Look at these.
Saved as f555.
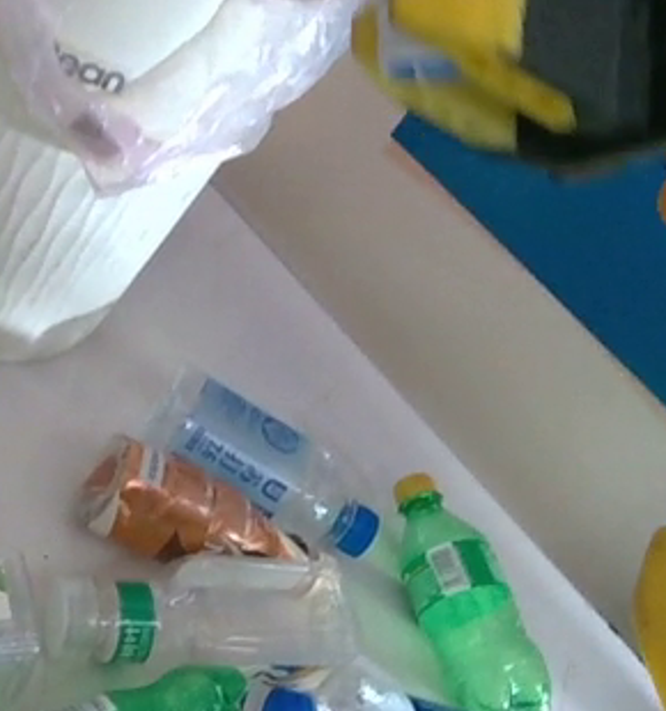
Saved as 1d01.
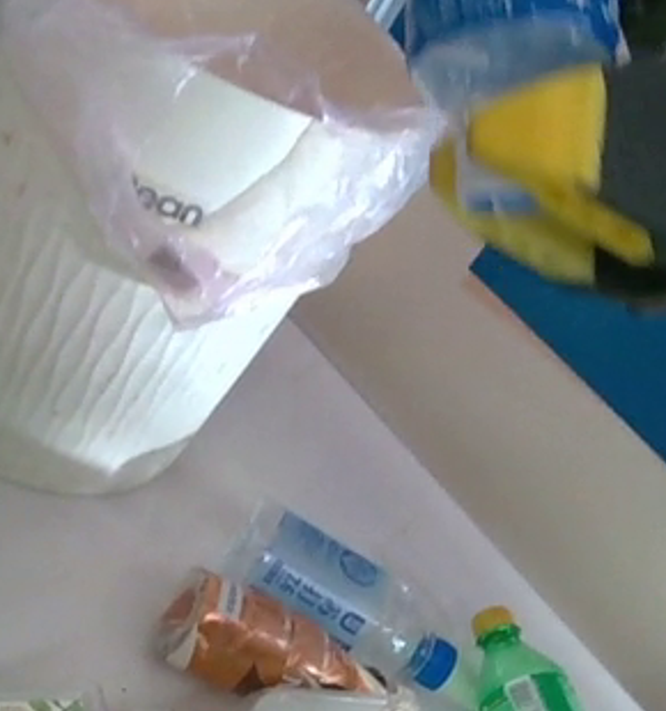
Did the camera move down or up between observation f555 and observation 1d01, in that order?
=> up
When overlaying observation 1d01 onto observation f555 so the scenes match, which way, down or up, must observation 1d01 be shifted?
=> up
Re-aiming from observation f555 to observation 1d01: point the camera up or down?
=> up
